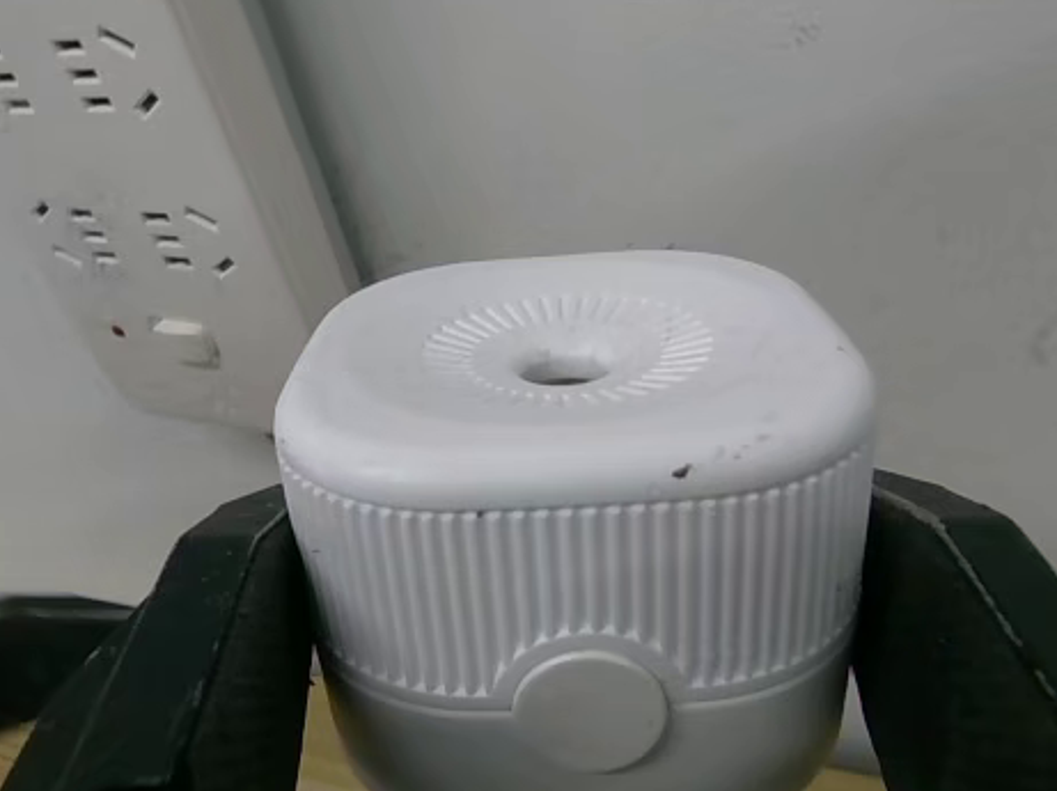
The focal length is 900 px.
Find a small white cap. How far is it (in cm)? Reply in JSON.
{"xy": [578, 475], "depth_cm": 6.9}
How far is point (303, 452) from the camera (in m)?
0.08
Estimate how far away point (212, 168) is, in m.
0.19
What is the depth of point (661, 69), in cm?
17.6
